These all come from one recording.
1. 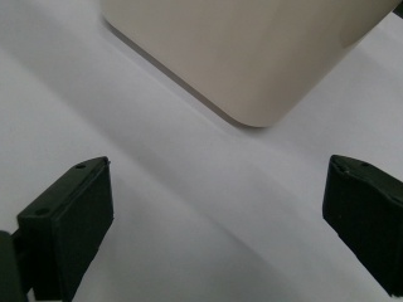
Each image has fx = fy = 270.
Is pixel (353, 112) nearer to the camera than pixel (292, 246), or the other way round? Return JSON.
{"estimate": "pixel (292, 246)"}

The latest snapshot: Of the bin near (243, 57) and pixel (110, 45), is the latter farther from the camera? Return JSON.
{"estimate": true}

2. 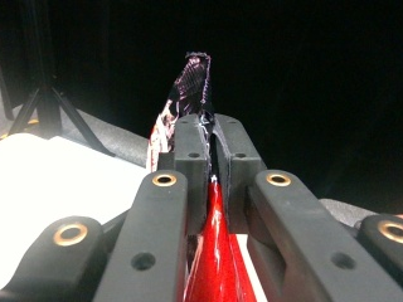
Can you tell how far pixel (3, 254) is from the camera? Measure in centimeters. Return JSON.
{"estimate_cm": 26}

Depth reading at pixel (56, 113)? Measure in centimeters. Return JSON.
{"estimate_cm": 138}

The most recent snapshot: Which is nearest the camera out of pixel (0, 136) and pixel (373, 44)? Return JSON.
{"estimate": "pixel (373, 44)"}

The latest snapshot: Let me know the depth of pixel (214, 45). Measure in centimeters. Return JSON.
{"estimate_cm": 107}

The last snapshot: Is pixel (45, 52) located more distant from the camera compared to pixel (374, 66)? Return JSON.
{"estimate": true}

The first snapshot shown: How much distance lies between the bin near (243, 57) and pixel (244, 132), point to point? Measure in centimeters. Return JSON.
{"estimate_cm": 5}

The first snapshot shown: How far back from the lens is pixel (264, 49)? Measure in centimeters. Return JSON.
{"estimate_cm": 11}

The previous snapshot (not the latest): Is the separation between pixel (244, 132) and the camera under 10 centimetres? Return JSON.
{"estimate": false}

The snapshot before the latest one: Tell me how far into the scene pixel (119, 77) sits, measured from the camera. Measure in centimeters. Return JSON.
{"estimate_cm": 15}

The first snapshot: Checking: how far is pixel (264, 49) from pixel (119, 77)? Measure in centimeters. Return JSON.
{"estimate_cm": 8}

